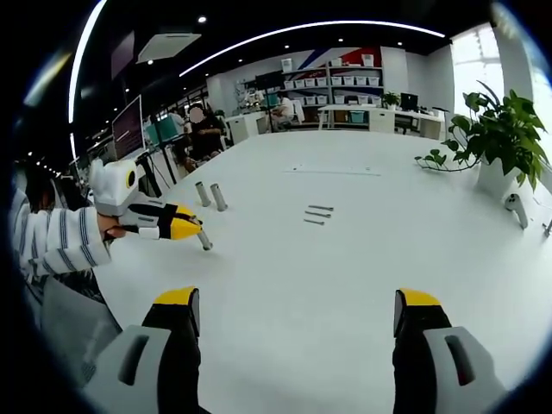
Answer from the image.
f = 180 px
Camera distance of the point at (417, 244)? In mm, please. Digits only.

247

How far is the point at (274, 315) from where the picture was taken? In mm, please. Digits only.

200

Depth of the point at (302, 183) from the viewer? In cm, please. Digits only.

47.0

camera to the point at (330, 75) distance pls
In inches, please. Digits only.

150.3

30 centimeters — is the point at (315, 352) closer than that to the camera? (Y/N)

Y.

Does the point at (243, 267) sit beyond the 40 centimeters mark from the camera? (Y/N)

N.

